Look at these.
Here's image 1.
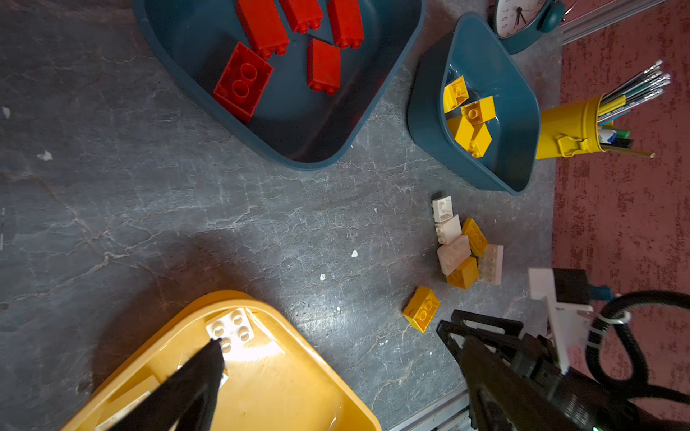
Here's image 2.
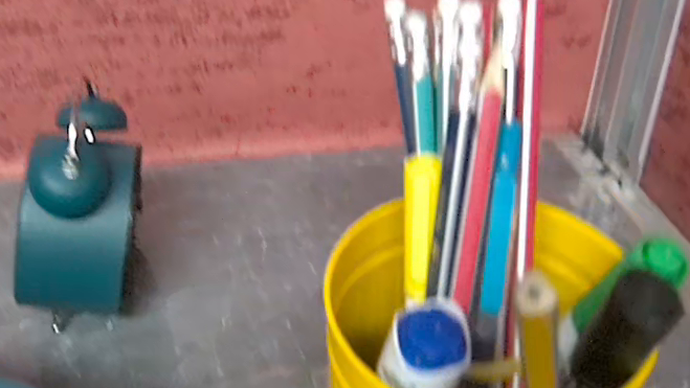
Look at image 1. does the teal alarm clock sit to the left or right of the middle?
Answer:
Right.
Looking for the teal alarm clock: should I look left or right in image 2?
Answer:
Left.
